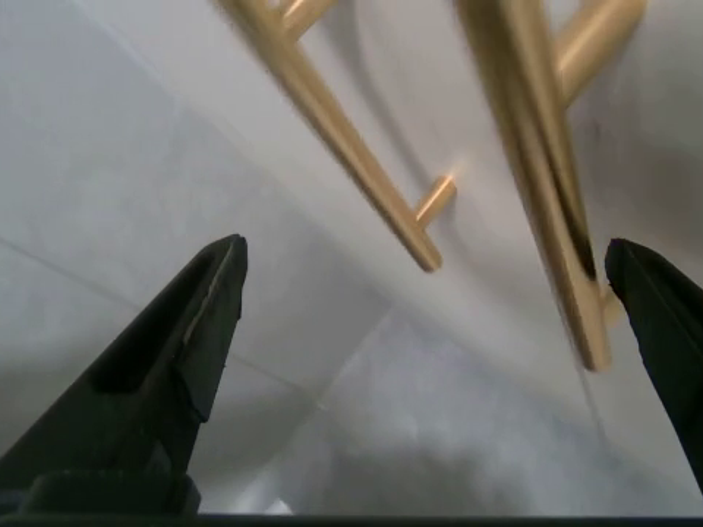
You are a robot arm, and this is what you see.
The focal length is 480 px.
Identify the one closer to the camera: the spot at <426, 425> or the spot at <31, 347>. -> The spot at <31, 347>
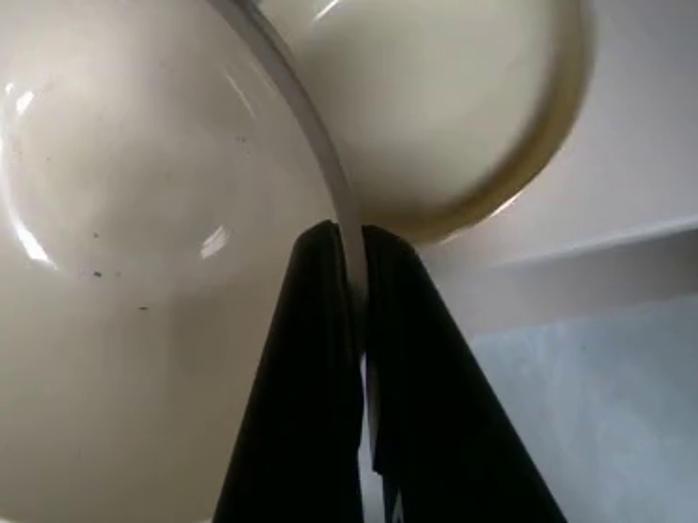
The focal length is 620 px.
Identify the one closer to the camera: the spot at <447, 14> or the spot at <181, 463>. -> The spot at <181, 463>
